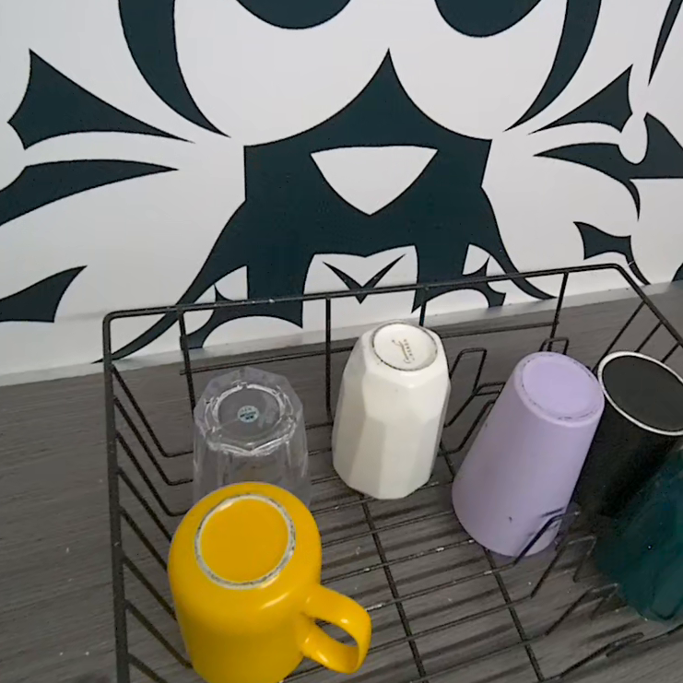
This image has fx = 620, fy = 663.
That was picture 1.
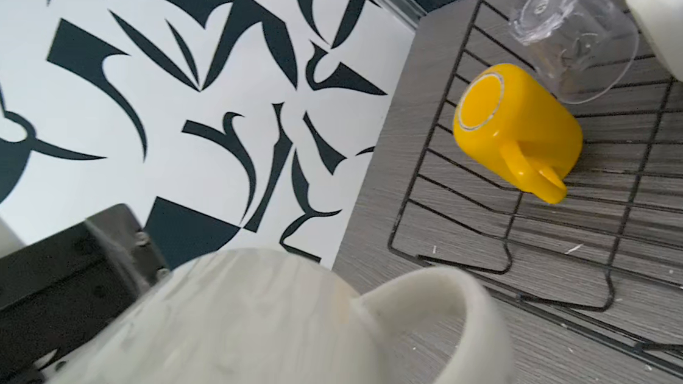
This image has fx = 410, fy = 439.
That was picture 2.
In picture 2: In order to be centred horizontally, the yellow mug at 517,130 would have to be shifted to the left.
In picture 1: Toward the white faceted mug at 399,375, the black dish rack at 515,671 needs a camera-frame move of 8.0 centimetres left, 19.2 centimetres up and 2.5 centimetres back.
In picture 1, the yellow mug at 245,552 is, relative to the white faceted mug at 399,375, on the left.
